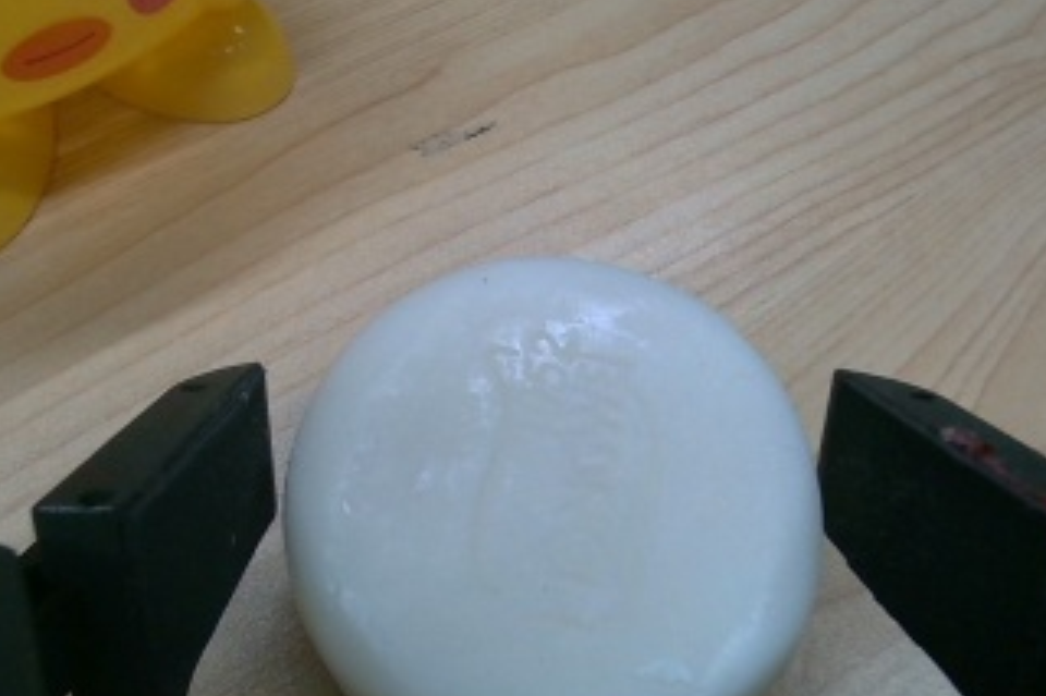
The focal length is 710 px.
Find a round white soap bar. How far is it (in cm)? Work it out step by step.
Position in the image: (554, 504)
Endpoints: (286, 508), (818, 508)
Apparent span = 818 - 286 = 532 px
Actual span ≈ 5.5 cm
Distance from the camera = focal length · actual span / apparent span = 710 · 5.5 / 532 = 7.3 cm
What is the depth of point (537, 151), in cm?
15.0
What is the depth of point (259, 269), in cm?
13.7
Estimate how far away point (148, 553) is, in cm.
6.4
